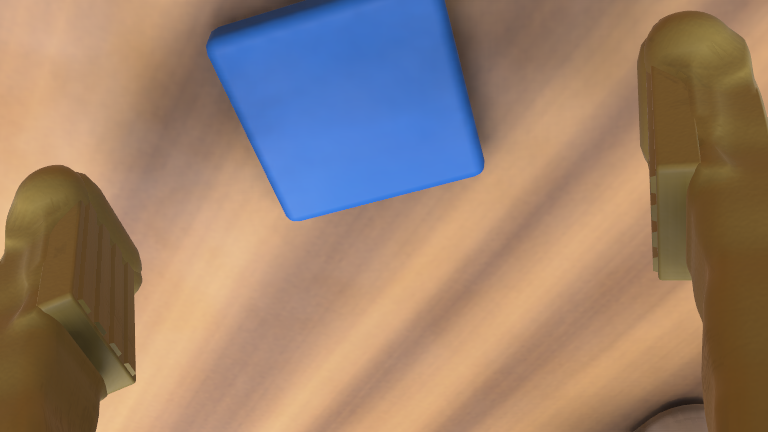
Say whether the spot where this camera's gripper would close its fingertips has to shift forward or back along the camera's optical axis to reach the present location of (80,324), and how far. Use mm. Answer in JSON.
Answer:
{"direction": "back", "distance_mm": 28}

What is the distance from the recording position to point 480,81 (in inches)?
6.27

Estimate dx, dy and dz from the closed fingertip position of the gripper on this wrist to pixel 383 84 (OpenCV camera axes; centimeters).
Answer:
(0.3, -1.6, 1.3)

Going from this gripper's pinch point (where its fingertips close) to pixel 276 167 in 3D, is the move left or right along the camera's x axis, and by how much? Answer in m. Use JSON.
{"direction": "left", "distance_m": 0.021}

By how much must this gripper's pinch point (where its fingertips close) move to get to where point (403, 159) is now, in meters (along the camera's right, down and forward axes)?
(0.008, -0.001, 0.024)

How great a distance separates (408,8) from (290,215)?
5.8cm

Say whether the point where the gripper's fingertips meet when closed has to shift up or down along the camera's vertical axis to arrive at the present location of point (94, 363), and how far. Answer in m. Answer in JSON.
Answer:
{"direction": "down", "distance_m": 0.036}

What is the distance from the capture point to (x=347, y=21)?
139 mm

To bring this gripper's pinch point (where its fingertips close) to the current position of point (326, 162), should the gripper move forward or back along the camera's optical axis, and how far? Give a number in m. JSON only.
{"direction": "forward", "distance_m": 0.024}

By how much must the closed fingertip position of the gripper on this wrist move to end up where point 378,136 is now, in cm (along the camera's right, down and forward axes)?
(0.2, -0.6, 2.1)

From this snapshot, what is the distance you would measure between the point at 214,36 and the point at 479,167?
0.065 metres

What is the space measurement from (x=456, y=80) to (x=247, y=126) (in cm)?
4.7

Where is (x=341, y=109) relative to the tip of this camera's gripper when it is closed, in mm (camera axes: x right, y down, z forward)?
(-6, -11, 16)

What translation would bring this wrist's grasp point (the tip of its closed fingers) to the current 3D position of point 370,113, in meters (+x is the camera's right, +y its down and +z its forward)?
(0.001, -0.010, 0.017)

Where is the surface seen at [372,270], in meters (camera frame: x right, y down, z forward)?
(-0.003, 0.015, 0.194)

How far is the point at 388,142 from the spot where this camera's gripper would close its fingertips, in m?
0.023

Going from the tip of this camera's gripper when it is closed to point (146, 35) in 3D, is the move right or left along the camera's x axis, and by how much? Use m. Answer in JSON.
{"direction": "left", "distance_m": 0.048}

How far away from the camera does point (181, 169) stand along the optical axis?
0.171 m

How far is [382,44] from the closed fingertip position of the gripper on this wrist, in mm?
24

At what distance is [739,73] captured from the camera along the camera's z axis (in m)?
0.106
